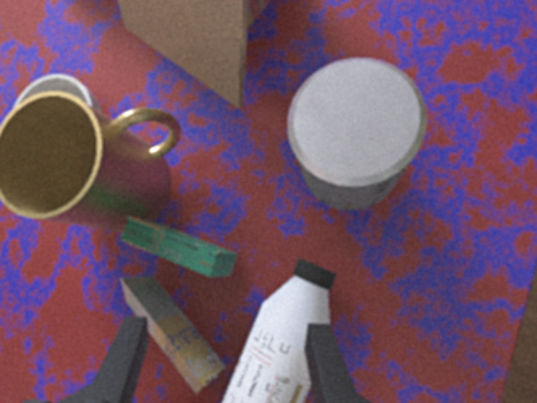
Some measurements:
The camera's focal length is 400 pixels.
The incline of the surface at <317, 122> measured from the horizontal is 0°.
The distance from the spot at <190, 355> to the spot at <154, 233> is 3.6 inches.
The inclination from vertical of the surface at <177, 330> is 0°.
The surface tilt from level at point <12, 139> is 90°.
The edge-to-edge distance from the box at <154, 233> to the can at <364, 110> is 3.1 inches.
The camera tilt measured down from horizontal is 77°.
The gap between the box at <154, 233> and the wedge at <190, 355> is 1.0 inches.
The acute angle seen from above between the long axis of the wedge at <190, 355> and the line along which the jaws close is 45°.
